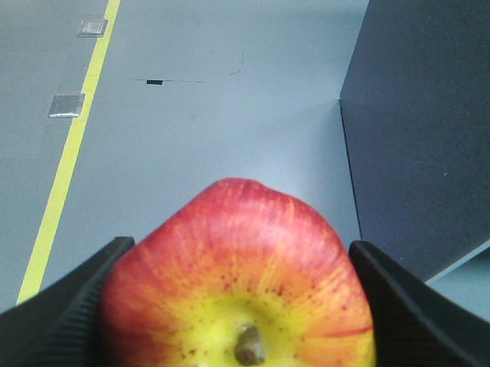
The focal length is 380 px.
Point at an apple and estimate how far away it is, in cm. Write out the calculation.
Location: (236, 222)
Edges: (111, 272), (355, 272)
Size in pixels = 355 - 111 = 244 px
True size ≈ 6.4 cm
Depth = focal length × true size / size in pixels = 380 × 6.4 / 244 = 10.0 cm
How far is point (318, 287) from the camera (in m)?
0.09
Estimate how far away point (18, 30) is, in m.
1.67
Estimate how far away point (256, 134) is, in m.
1.35
